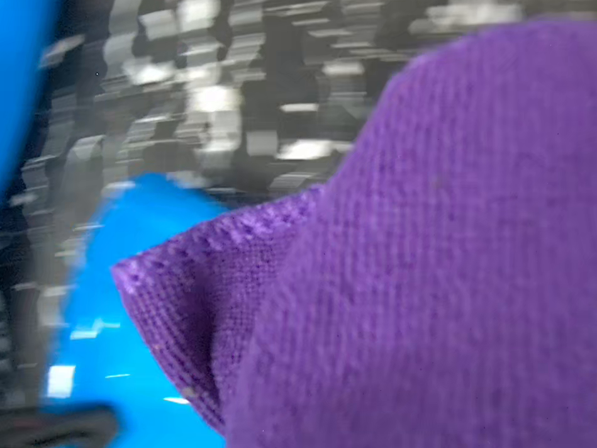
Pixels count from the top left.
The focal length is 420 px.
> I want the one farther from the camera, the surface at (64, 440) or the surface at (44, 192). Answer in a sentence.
Between the surface at (64, 440) and the surface at (44, 192), the greater distance from the camera belongs to the surface at (44, 192).
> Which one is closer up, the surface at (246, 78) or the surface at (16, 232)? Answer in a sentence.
Of the surface at (246, 78) and the surface at (16, 232), the one in front from the camera's view is the surface at (246, 78).
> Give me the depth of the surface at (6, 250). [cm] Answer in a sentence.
The camera depth at the surface at (6, 250) is 25.5 cm.
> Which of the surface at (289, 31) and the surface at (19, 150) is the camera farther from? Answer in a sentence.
Comparing the surface at (19, 150) and the surface at (289, 31), the more distant object is the surface at (19, 150).
